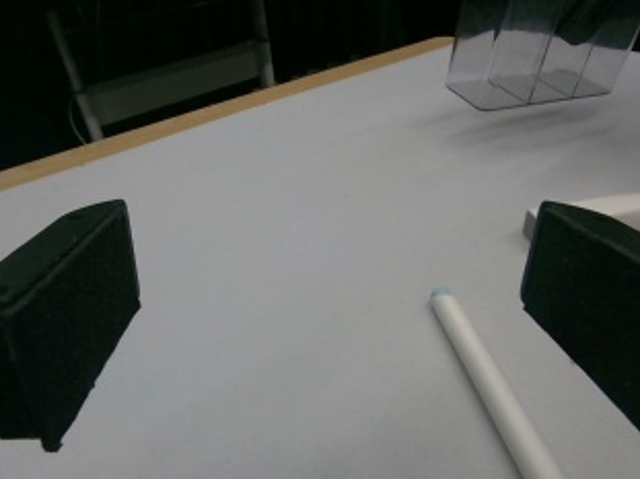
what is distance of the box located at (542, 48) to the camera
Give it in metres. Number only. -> 0.342
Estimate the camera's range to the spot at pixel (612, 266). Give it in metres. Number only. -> 0.079
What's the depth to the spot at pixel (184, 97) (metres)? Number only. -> 1.841
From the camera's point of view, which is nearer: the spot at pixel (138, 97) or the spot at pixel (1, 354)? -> spot at pixel (1, 354)
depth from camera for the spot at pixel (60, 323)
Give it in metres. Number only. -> 0.067
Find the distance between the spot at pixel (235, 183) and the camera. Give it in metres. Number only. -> 0.368
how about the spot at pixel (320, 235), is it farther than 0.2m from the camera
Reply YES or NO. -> YES
